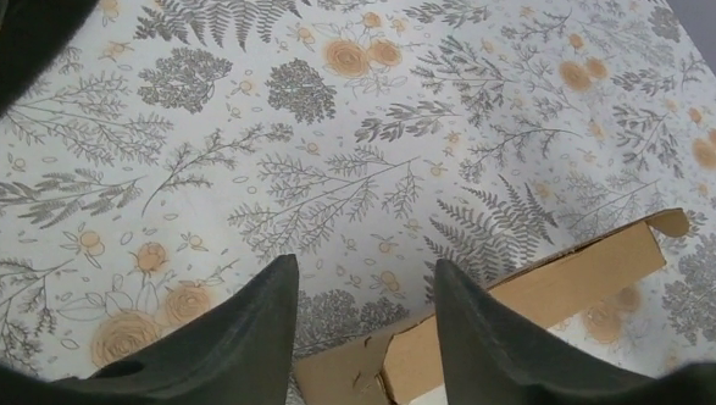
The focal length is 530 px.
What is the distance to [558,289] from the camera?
269 millimetres

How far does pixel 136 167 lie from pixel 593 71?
1.577 feet

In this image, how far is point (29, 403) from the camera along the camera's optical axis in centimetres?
4.1

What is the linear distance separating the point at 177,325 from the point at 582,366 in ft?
0.99

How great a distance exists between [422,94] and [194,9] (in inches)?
8.14

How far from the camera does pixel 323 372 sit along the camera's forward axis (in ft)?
0.94

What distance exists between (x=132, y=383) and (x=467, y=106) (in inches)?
18.02

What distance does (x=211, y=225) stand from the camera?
36.5 cm

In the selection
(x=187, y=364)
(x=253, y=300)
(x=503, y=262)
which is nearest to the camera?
(x=187, y=364)

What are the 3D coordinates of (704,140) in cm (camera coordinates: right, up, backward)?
(40.4, 7.2, -59.2)

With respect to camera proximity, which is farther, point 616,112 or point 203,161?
point 616,112

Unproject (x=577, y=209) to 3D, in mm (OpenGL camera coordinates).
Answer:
(205, -6, -482)

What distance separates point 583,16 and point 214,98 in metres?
0.45

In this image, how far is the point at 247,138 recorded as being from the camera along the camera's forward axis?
1.315ft

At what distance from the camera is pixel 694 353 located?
0.46 meters

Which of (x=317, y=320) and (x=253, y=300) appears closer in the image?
(x=253, y=300)

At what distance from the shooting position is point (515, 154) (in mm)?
484

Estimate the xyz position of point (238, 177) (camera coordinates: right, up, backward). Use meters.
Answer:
(-0.087, 0.018, -0.386)

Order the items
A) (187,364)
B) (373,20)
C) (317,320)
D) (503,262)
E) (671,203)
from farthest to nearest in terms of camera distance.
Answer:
1. (671,203)
2. (373,20)
3. (503,262)
4. (317,320)
5. (187,364)

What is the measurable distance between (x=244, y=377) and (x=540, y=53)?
21.52 inches

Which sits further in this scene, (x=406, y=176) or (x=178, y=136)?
(x=406, y=176)

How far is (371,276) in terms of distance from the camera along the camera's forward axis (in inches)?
15.25

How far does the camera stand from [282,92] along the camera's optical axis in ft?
1.41
